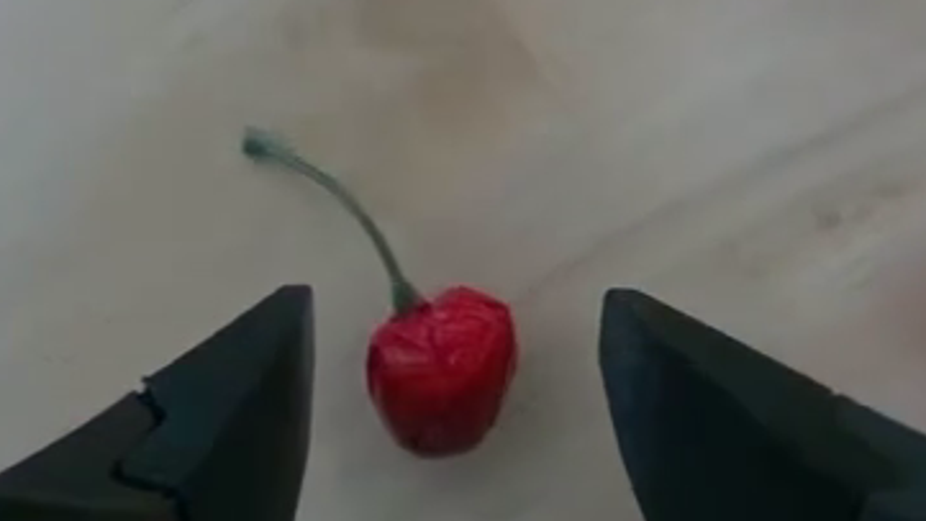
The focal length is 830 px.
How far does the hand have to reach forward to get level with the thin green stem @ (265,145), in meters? Close to 0.018 m.
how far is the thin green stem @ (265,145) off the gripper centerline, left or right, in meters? Looks like 0.027 m to the left.
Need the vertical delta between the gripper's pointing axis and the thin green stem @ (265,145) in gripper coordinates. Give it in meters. It's 0.019 m up.
